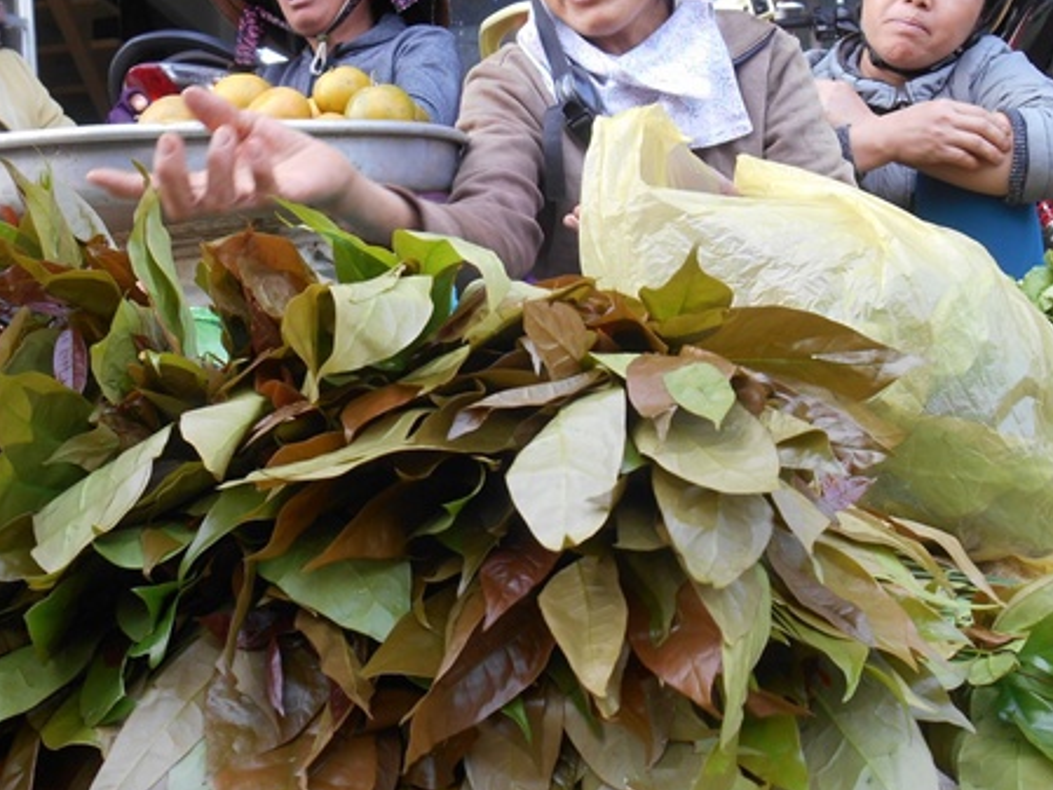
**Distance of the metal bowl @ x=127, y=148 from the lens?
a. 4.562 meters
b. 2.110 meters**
b.

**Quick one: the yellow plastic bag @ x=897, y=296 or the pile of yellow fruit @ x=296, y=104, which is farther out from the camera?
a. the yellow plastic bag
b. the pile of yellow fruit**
b.

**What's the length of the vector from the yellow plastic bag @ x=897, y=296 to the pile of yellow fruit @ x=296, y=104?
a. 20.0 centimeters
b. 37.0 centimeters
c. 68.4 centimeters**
c.

